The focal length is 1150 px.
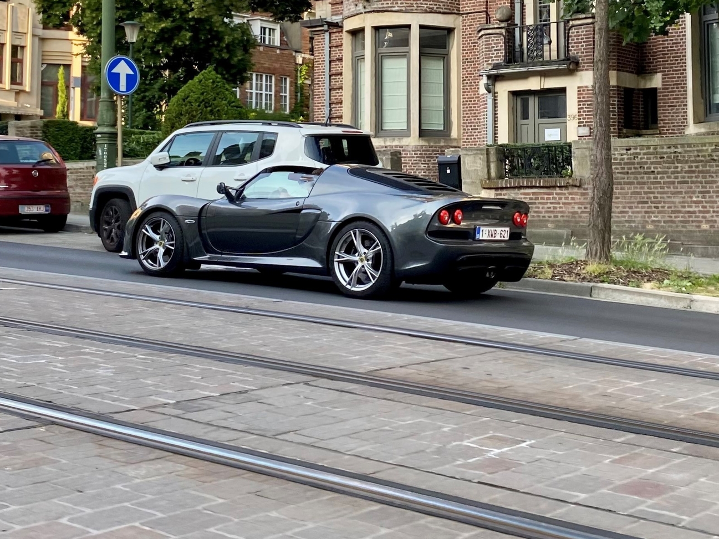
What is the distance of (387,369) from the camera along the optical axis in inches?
284

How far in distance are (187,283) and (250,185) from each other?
124 cm

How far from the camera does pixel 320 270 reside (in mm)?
11673

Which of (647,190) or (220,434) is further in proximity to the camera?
(647,190)

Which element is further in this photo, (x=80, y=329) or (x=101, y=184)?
(x=101, y=184)

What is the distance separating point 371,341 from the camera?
8406 mm

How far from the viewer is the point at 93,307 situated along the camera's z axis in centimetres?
983

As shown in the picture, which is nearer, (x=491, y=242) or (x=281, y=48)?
(x=491, y=242)

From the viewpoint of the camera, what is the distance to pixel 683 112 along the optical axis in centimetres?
2359

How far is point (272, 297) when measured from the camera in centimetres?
1112

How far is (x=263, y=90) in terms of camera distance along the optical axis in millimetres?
65997

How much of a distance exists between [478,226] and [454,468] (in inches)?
255

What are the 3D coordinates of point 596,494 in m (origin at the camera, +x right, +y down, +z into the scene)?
(0.91, 0.86, 4.55)

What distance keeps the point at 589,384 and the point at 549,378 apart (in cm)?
26

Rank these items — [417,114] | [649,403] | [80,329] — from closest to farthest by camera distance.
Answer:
[649,403]
[80,329]
[417,114]

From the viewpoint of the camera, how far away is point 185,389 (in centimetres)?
639

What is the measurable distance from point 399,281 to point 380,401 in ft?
16.1

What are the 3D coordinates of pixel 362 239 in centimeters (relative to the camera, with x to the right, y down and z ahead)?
(2, -30, 1132)

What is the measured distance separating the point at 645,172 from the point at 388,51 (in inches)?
422

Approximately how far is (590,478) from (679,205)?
1376cm

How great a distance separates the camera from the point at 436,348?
8.19 m

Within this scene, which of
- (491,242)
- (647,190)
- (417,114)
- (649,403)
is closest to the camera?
(649,403)

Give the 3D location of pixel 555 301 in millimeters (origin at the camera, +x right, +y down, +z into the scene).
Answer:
(2001, 321, 11925)
